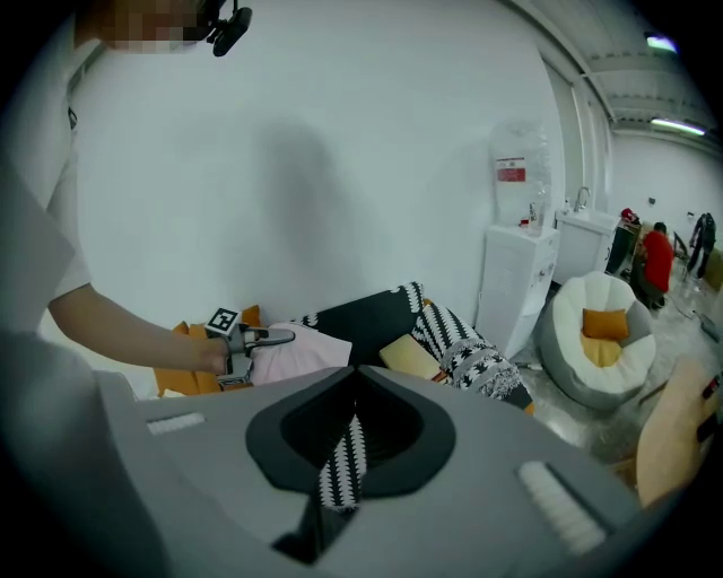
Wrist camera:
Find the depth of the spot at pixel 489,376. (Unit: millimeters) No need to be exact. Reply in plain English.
It's 437 mm away.
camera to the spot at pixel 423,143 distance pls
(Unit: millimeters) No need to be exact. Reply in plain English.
I'd estimate 571 mm.
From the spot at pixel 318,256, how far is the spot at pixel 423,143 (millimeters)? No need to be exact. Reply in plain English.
That's roughly 663 mm.
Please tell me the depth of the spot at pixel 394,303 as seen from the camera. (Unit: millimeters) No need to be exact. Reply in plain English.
It's roughly 800 mm from the lens.
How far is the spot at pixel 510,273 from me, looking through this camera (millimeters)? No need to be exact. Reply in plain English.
It's roughly 713 mm from the lens.
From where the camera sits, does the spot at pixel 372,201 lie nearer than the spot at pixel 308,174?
no
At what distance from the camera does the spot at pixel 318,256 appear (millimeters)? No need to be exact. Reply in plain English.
The camera is 693 mm from the spot at pixel 318,256.
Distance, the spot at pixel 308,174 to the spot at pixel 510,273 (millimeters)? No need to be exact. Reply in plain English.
About 1047 mm apart.
